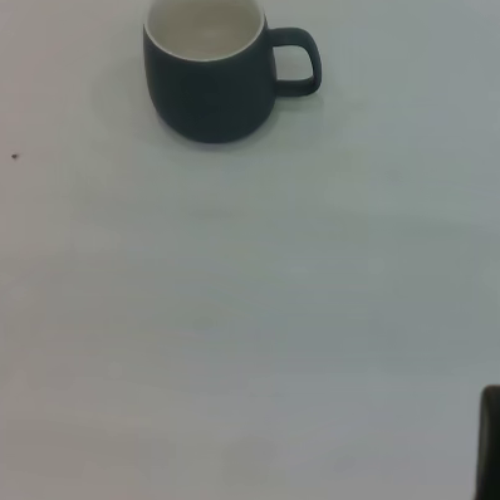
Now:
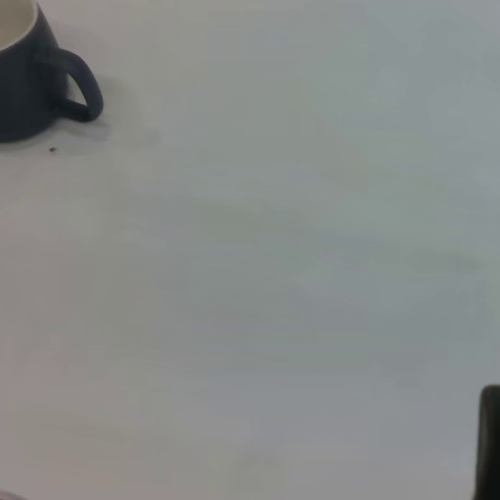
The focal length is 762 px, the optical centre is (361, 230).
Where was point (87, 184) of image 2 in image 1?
[52, 186]
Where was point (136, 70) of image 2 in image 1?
[92, 65]
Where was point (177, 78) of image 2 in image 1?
[135, 69]
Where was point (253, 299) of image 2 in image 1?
[232, 289]
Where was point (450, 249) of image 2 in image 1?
[429, 219]
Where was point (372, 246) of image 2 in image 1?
[349, 224]
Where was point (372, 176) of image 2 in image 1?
[344, 152]
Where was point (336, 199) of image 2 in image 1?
[308, 178]
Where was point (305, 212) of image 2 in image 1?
[279, 195]
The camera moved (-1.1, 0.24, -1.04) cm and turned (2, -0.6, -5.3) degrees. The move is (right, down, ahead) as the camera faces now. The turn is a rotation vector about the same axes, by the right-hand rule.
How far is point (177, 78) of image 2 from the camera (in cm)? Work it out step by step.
Same point in image 1: (135, 69)
Lens distortion: small
Corrected for the turn = (135, 69) rotated by (-2, 0.6, 5.3) degrees = (160, 77)
Disparity in x = 160 - 177 = -17 px
Pixels from centre = 160 - 361 = -201 px
Depth = (focal length * move right - pixels from centre * move ahead) / disparity = (762 * (-1.1) - (-201) * (-1.04)) / (-17) = (-838.2 - 209.04) / (-17) = -1047.24 / (-17) = 61.6 cm
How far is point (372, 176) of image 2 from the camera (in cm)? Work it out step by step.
Same point in image 1: (344, 152)
Lens distortion: small
Corrected for the turn = (344, 152) rotated by (-2, 0.6, 5.3) degrees = (358, 178)
Disparity in x = 358 - 372 = -14 px
Pixels from centre = 358 - 361 = -3 px
Depth = (focal length * move right - pixels from centre * move ahead) / disparity = (762 * (-1.1) - (-3) * (-1.04)) / (-14) = (-838.2 - 3.12) / (-14) = -841.32 / (-14) = 60.1 cm
